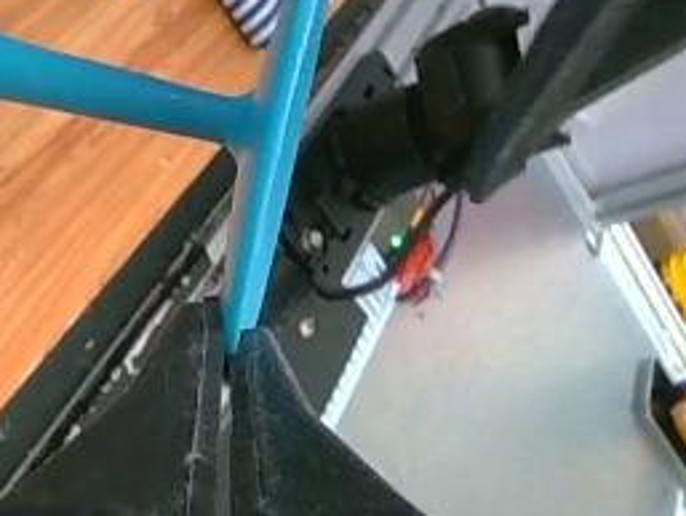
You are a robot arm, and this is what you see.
Prompt: Tell me the distance between the camera and the spot at pixel (569,22).
Response: 157 mm

Prompt: Which would the camera see as farther away: the spot at pixel (129,209) or the spot at pixel (340,247)?
Response: the spot at pixel (340,247)

Prompt: Which sits closer to the camera, the spot at pixel (420,201) or the spot at pixel (233,92), in this frame?
Response: the spot at pixel (233,92)

Prompt: depth of the spot at pixel (326,306)
Response: 618 mm

Prompt: How far is the spot at pixel (340,247) from the spot at pixel (228,175)?
Response: 85 mm

Prompt: please estimate depth for the spot at pixel (228,175)
Response: 590 mm

Prompt: Taking depth into account, what's the distance between the spot at pixel (569,22) and the spot at pixel (326,306)?
Response: 468 mm

